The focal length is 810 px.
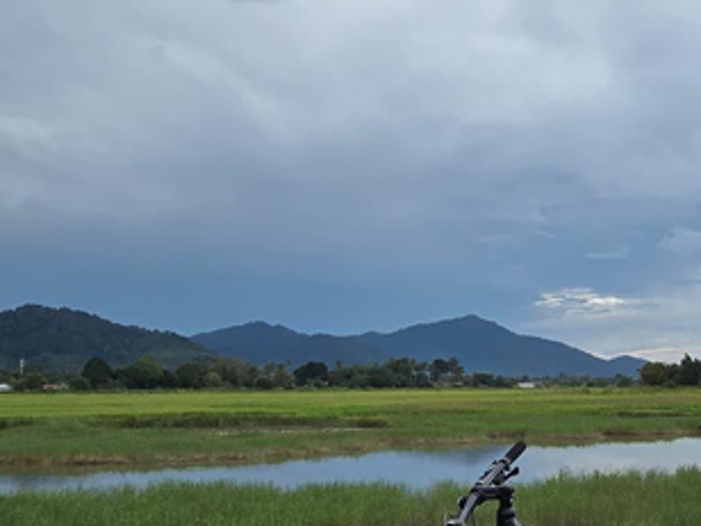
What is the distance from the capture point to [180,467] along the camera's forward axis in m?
28.8

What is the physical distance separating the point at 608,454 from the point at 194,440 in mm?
16386

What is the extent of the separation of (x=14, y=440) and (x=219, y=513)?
23.7 metres

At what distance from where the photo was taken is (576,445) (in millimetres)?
32480

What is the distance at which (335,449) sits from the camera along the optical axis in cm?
3221

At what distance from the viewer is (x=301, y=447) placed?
32.5 metres

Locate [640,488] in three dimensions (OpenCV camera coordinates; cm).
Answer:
(623, 493, 1662)

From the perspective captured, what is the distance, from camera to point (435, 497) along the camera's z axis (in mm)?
16918

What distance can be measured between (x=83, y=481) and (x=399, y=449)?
11.7m

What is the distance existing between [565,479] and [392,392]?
5940 cm

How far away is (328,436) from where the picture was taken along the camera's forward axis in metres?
35.9

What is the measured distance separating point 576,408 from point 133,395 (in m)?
42.4

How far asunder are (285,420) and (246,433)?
6.40 m

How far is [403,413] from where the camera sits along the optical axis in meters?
47.0

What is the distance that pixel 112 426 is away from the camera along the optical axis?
41.4 meters

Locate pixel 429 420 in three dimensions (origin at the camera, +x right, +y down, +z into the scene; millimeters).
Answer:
(4282, 8173, 42123)

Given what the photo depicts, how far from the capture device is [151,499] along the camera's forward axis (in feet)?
53.8

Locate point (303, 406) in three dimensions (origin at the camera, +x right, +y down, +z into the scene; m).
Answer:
(-2.35, 9.08, 53.24)
